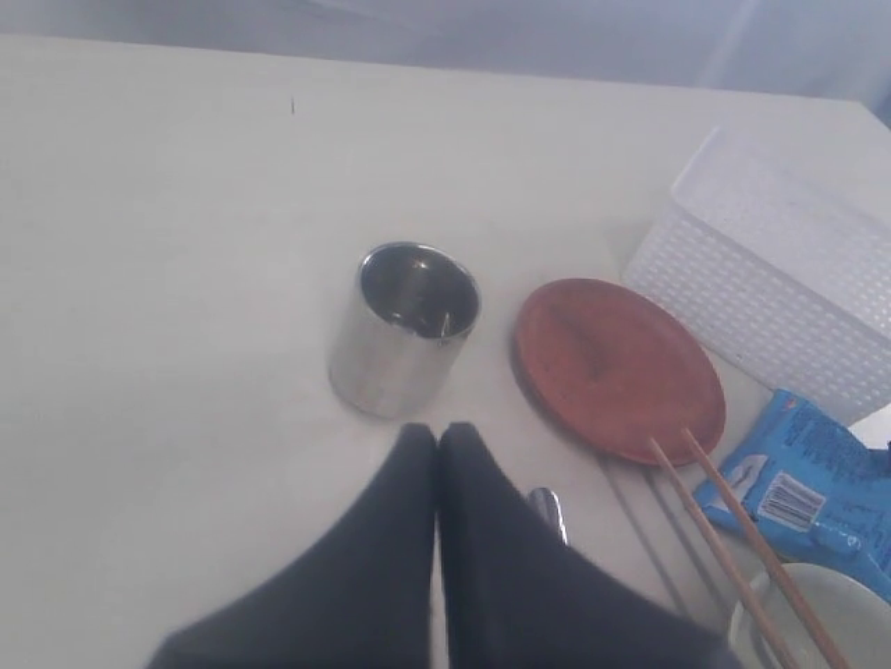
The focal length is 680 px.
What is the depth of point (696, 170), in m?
0.56
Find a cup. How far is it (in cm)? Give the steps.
Location: (412, 310)
Edges: (380, 415), (431, 249)
Apparent span = √((431 − 380)² + (415 − 249)²) = 174 px
True span ≈ 9.7 cm
Depth = focal length × true span ÷ apparent span = 680 × 9.7 ÷ 174 = 37.9 cm
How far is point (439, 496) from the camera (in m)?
0.09
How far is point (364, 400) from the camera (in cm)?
37.8
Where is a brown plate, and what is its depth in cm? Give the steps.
Location: (610, 365)
Edges: (523, 305), (716, 441)
Apparent span = √((716 − 523)² + (441 − 305)²) = 236 px
True span ≈ 14.9 cm
Depth = focal length × true span ÷ apparent span = 680 × 14.9 ÷ 236 = 42.9 cm
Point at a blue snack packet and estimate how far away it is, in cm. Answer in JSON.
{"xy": [812, 487], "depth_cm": 41.2}
